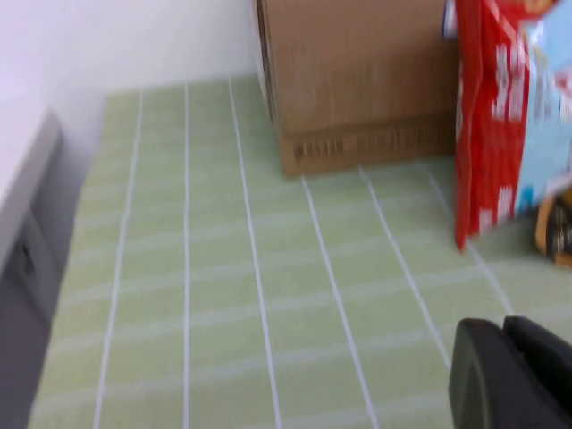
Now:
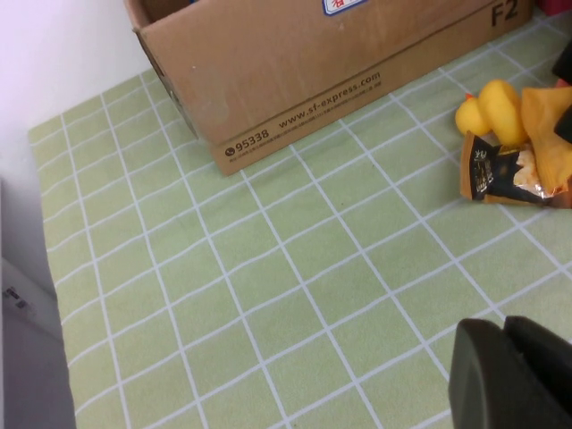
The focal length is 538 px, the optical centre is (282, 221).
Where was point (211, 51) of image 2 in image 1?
[321, 30]
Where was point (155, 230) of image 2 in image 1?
[197, 204]
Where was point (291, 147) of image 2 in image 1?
[360, 167]
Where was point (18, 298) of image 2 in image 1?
[28, 260]
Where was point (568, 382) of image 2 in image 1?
on the gripper
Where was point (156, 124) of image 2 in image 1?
[231, 121]
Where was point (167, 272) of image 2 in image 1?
[196, 244]
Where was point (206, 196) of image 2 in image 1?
[259, 188]
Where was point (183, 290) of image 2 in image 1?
[207, 263]
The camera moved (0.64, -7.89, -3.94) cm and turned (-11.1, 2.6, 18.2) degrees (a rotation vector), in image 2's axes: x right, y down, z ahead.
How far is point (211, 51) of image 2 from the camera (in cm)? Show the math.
In image 1: (321, 30)
Lens distortion: small
Corrected for the turn = (321, 30) rotated by (11.1, -2.6, -18.2) degrees = (214, -95)
Shift in y = -95 - 51 = -146 px
Pixels from centre = -95 - 221 = -316 px
Depth = (focal length * move down - pixels from centre * move ahead) / shift = (538 * (-7.89) - (-316) * (-3.94)) / (-146) = (-4244.82 - 1245.04) / (-146) = -5489.86 / (-146) = 37.6 cm
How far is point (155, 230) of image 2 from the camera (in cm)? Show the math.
In image 1: (197, 204)
Lens distortion: small
Corrected for the turn = (197, 204) rotated by (11.1, -2.6, -18.2) degrees = (152, 131)
Shift in y = 131 - 230 = -99 px
Pixels from centre = 131 - 221 = -90 px
Depth = (focal length * move down - pixels from centre * move ahead) / shift = (538 * (-7.89) - (-90) * (-3.94)) / (-99) = (-4244.82 - 354.6) / (-99) = -4599.42 / (-99) = 46.5 cm
